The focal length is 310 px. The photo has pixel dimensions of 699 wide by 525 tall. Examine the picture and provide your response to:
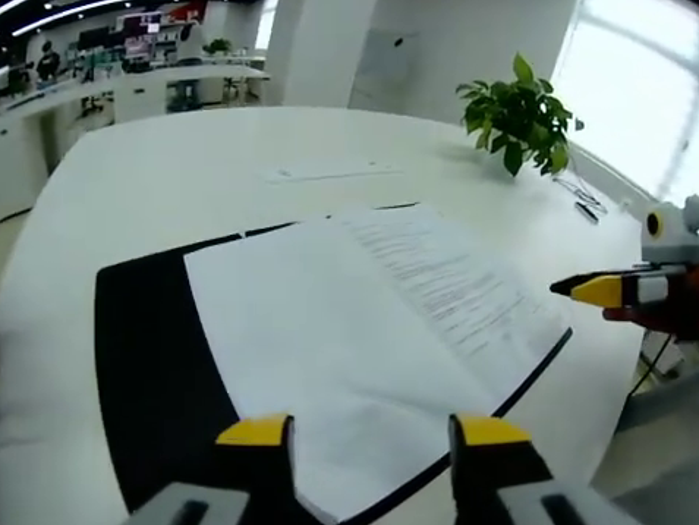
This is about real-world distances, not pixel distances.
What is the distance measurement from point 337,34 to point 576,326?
2.994 metres

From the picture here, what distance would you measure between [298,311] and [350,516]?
0.592ft

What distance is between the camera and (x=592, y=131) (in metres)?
1.660

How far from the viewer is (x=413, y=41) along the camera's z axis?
2.554 metres

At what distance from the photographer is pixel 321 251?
13.74 inches

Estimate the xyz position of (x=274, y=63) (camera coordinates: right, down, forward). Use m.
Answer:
(-0.749, -1.912, 2.475)

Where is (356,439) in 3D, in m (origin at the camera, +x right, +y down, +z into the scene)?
(0.003, 0.123, 0.191)

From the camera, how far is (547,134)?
655mm

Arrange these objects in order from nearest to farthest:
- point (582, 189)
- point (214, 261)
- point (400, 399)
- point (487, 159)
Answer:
1. point (400, 399)
2. point (214, 261)
3. point (487, 159)
4. point (582, 189)

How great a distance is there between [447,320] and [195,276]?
0.260 meters

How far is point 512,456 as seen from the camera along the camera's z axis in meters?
0.066

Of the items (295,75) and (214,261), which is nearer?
(214,261)

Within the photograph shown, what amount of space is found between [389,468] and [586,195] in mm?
1447

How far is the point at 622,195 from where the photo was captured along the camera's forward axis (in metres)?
1.573

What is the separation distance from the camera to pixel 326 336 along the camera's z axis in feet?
0.851

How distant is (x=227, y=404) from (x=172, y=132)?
71.4 cm

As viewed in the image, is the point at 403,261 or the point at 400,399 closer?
the point at 400,399

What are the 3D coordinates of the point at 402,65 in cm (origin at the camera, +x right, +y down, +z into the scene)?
(51.7, -209.5, 275.9)

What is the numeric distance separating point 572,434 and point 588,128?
2.500m

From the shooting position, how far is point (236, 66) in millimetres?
2365

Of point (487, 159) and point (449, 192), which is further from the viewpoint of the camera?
point (487, 159)

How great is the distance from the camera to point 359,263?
344mm

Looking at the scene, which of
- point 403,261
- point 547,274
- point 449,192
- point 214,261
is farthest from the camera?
point 449,192
